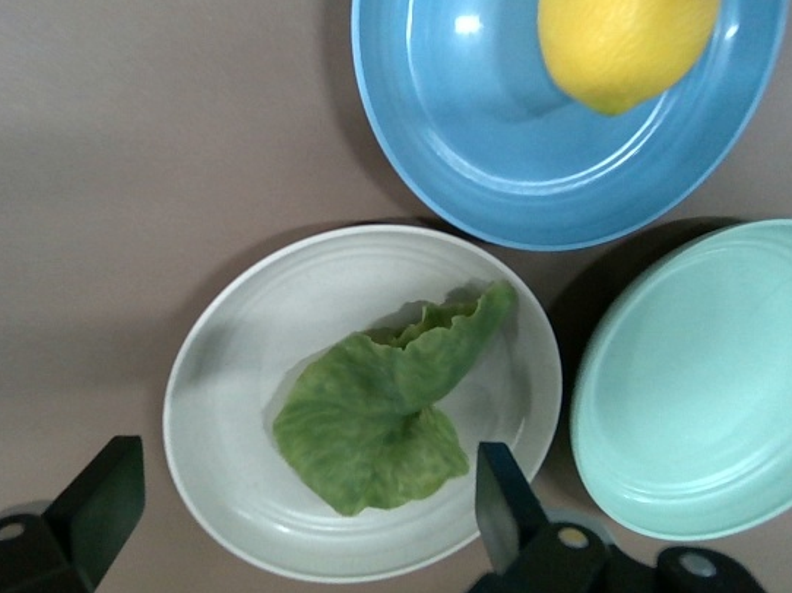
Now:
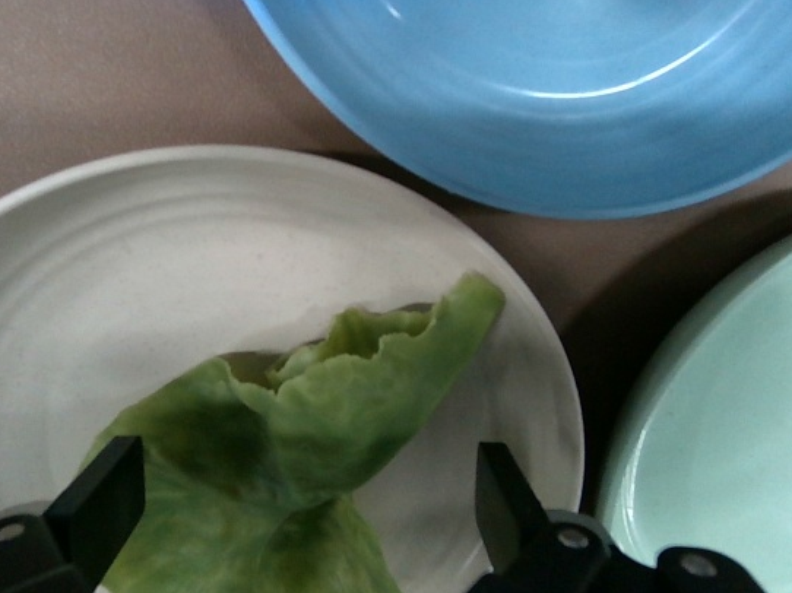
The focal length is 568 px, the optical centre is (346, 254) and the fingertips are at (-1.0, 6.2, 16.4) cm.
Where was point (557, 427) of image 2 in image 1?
[546, 363]
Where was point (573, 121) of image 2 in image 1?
[547, 197]
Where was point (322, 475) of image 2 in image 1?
[424, 392]
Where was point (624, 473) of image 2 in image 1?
[587, 392]
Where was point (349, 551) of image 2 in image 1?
[429, 443]
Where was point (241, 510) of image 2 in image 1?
[370, 419]
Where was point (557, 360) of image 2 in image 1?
[544, 325]
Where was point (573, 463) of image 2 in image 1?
[556, 385]
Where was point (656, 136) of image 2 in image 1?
[591, 203]
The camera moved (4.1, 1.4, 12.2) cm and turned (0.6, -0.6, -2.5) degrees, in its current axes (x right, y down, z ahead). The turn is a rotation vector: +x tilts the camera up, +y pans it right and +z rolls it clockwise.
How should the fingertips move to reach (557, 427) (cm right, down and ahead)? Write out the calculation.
Match in image 1: (546, 363)
Lens distortion: small
Corrected for the turn = (546, 363) rotated by (-0.6, 0.6, 2.5) degrees = (548, 378)
Parallax in y = 378 - 427 = -49 px
Pixels from centre = 378 - 254 = 124 px
Depth = (focal length × move down - pixels from centre × move ahead) / parallax = (568 × 1.4 - 124 × 12.2) / (-49) = (795.2 - 1512.8) / (-49) = -717.6 / (-49) = 14.6 cm
Right of the camera = (x - centre x) × depth / focal length = (557 - 346) × 14.6 / 568 = 5.4 cm
Down from the camera = (y - centre y) × depth / focal length = (427 - 254) × 14.6 / 568 = 4.4 cm
From the fingertips = (right, down, depth) - fingertips = (5.4, 4.4, 14.6) - (-1.0, 6.2, 16.4) = (6.4, -1.8, -1.8) cm
If I closed now, would that point be between the fingertips? no
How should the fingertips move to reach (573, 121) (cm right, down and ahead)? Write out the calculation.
Match in image 1: (547, 197)
Lens distortion: small
Corrected for the turn = (547, 197) rotated by (-0.6, 0.6, 2.5) degrees = (556, 212)
Parallax in y = 212 - 121 = 91 px
Pixels from centre = 212 - 254 = -42 px
Depth = (focal length × move down - pixels from centre × move ahead) / parallax = (568 × 1.4 - (-42) × 12.2) / 91 = (795.2 - (-512.4)) / 91 = 1307.6 / 91 = 14.4 cm
Right of the camera = (x - centre x) × depth / focal length = (573 - 346) × 14.4 / 568 = 5.8 cm
Down from the camera = (y - centre y) × depth / focal length = (121 - 254) × 14.4 / 568 = -3.4 cm
From the fingertips = (right, down, depth) - fingertips = (5.8, -3.4, 14.4) - (-1.0, 6.2, 16.4) = (6.8, -9.6, -2.0) cm
If I closed now, would that point be between the fingertips? no
